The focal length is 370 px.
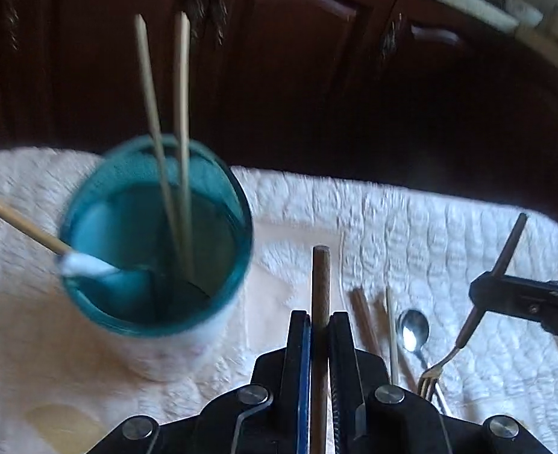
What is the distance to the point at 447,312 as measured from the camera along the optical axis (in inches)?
14.33

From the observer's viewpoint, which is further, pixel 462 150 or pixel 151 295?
pixel 462 150

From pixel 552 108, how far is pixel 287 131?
0.674 m

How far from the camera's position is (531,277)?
0.403 meters

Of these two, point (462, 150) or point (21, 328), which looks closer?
point (21, 328)

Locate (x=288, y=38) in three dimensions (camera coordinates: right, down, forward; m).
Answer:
(0.012, -0.400, 0.721)

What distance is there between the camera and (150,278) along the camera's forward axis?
227 millimetres

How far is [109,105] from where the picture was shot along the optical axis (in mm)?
734

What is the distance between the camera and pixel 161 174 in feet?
0.758

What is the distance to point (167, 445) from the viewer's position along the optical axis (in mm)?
66

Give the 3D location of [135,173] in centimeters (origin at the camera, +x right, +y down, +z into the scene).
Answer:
(-9.7, -3.6, 23.5)

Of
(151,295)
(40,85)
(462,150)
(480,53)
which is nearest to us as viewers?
(151,295)

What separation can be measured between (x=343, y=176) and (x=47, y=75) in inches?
32.68

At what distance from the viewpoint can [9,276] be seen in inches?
10.42

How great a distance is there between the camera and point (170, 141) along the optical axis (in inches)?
8.92

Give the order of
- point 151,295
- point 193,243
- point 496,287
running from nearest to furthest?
1. point 496,287
2. point 151,295
3. point 193,243

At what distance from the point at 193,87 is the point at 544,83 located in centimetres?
84.0

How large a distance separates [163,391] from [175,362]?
0.190 feet

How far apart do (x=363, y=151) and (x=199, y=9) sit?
0.591m

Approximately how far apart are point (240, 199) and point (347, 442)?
0.173 m

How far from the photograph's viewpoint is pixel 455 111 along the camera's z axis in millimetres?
962

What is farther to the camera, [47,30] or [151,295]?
[47,30]

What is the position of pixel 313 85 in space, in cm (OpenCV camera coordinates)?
(7.5, -32.9, 82.3)
